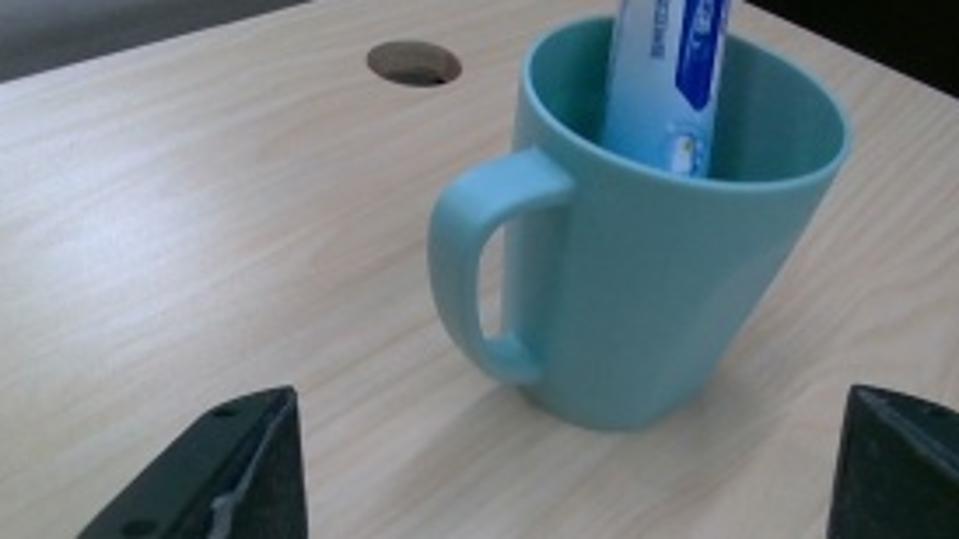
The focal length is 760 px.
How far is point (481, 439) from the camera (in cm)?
23.8
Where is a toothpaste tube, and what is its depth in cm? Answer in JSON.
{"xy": [638, 106], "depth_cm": 19.4}
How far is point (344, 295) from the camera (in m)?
0.272
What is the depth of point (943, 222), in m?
0.358
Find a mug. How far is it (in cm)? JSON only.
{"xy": [645, 250], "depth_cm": 18.3}
